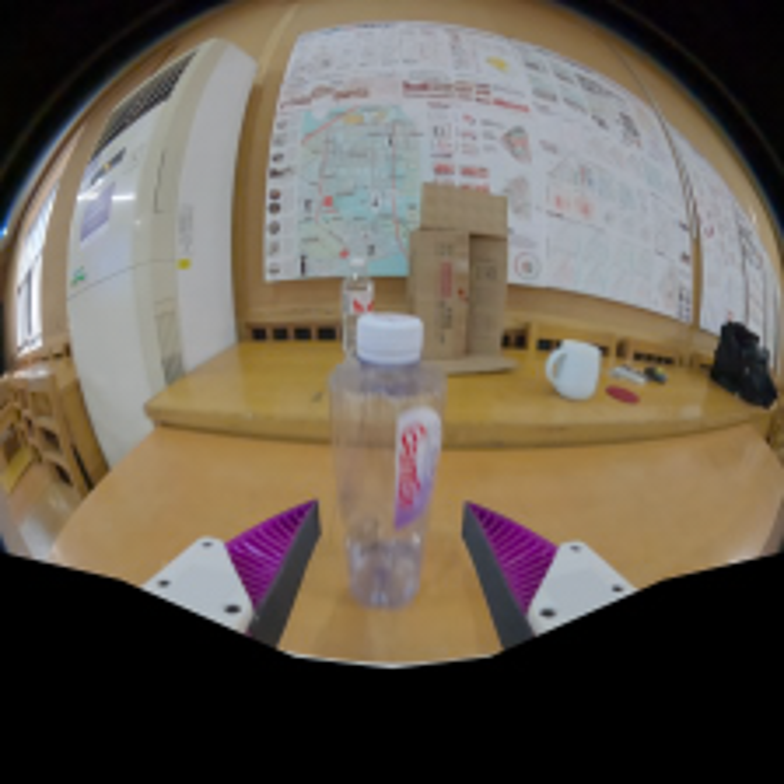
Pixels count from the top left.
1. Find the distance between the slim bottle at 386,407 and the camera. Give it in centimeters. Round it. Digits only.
14
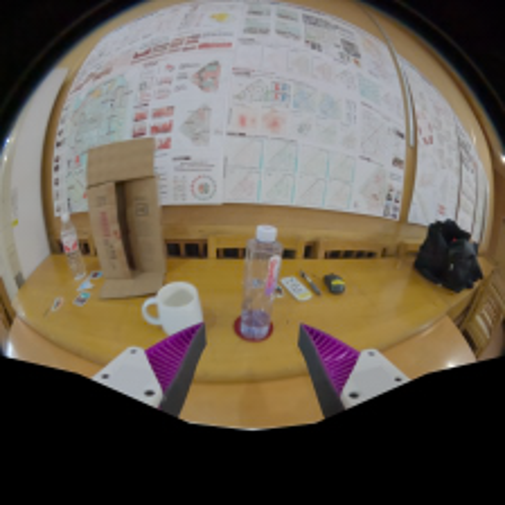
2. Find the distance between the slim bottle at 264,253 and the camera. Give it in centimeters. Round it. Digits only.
29
